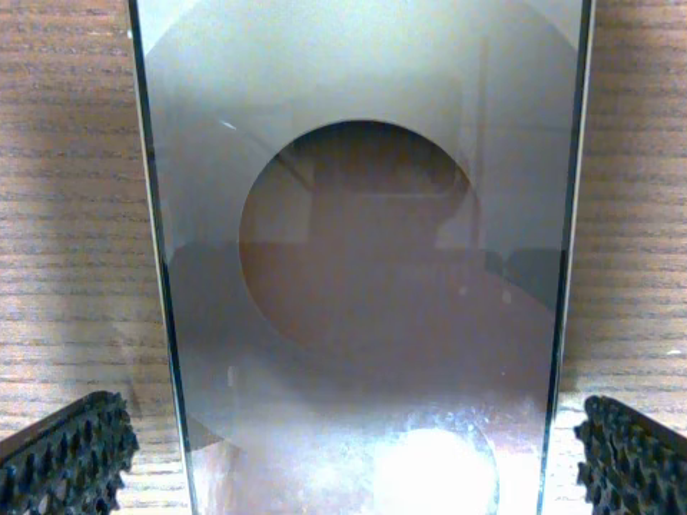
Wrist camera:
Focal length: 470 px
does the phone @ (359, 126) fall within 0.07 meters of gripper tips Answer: Yes.
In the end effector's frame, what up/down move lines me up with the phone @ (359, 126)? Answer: Up 0.057 meters.
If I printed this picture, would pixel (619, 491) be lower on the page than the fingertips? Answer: Yes.
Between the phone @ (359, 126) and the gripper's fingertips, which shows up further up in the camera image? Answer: The phone @ (359, 126).
